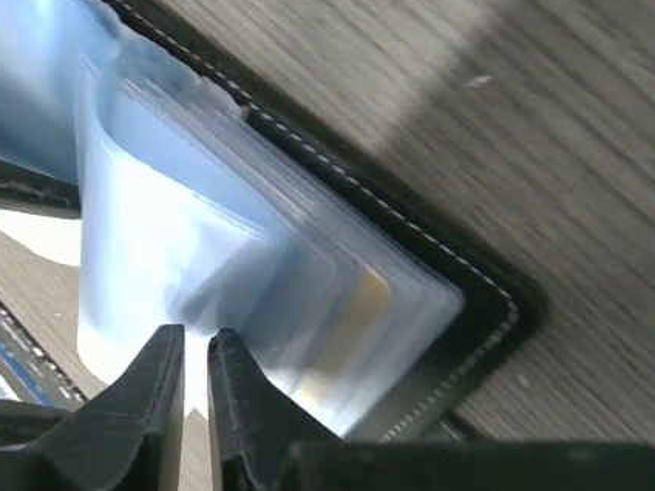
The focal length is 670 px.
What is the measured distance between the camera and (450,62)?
0.299 ft

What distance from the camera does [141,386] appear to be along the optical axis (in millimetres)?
101

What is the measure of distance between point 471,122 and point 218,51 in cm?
4.7

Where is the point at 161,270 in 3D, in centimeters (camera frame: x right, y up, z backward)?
(-3.4, -0.5, -13.4)

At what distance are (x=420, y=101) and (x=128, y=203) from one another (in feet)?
0.197

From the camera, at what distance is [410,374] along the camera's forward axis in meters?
0.127

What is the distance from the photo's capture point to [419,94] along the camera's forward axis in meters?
0.097

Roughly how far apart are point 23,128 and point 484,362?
0.118m

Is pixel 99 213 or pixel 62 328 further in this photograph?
pixel 62 328

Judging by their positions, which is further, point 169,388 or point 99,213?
point 99,213

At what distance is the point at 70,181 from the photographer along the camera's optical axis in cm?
15.8

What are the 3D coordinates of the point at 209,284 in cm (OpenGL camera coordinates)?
(-2.3, -0.8, -13.0)

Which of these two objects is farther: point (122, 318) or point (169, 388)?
point (122, 318)

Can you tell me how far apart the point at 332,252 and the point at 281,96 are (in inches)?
1.08

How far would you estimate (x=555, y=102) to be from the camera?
8.6 centimetres

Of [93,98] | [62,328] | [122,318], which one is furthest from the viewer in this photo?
[62,328]

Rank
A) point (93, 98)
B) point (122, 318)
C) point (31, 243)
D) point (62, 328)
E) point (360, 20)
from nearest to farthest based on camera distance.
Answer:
point (360, 20)
point (93, 98)
point (122, 318)
point (31, 243)
point (62, 328)

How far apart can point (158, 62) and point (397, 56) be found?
4.8cm

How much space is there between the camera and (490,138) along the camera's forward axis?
94 millimetres

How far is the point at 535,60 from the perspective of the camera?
85 mm

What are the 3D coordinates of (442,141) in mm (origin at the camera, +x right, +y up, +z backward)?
(16, 15, -99)

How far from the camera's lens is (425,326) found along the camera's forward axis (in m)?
0.116
